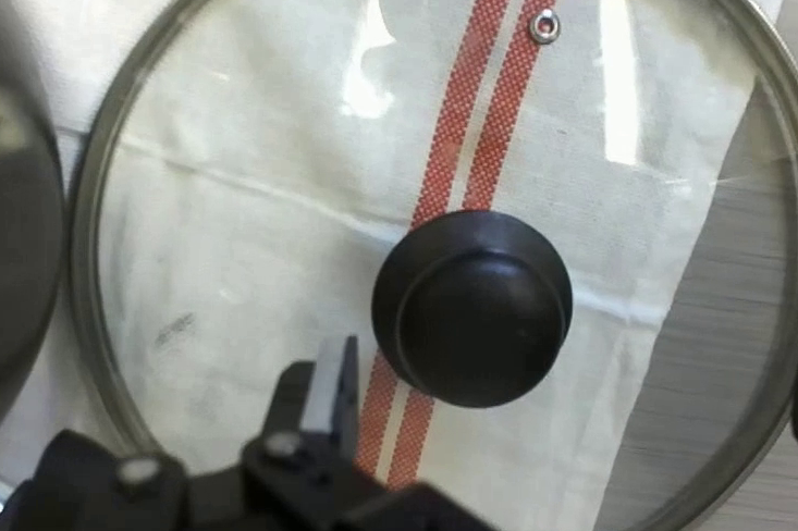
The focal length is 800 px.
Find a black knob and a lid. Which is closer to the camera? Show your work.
Black knob: pixel (471, 289), depth ≈ 22.8 cm
Lid: pixel (462, 48), depth ≈ 25.6 cm
Comparison: 22.8 < 25.6
Answer: black knob
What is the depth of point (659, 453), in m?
0.299
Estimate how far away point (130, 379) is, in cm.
28.0
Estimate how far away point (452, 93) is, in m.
0.260
